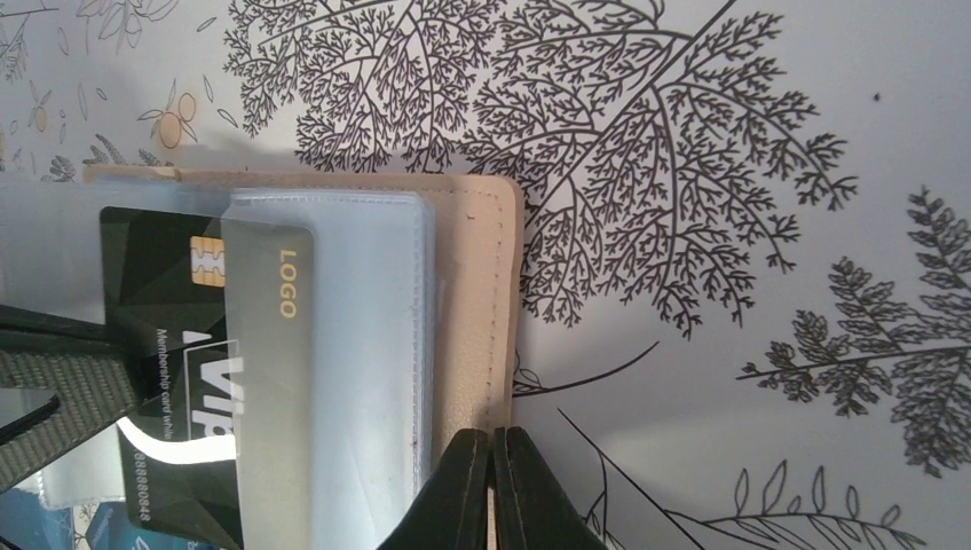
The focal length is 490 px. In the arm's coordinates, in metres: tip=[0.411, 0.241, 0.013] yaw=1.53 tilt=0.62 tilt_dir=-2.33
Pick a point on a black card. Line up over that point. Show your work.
Black card: at (176, 257)
Spot straight below the gripper: (504, 449)
Error right in the picture: about -0.072 m
Error up in the picture: about 0.039 m
Picture right, in the arm's axes = (cos(yaw), sin(yaw)) = (cos(1.53), sin(1.53)) = (0.041, 0.999)
Picture up, in the arm's axes = (-sin(yaw), cos(yaw)) = (-0.999, 0.041)
Move = error right * picture right + error up * picture up = -0.072 * (0.041, 0.999) + 0.039 * (-0.999, 0.041) = (-0.042, -0.070) m
New position = tip + move = (0.411, 0.241) + (-0.042, -0.070) = (0.369, 0.171) m
Distance to move = sqrt((-0.042)^2 + (-0.070)^2) = 0.082 m
Lined up before moving (within 0.02 m)? 0.082 >= 0.02, so no
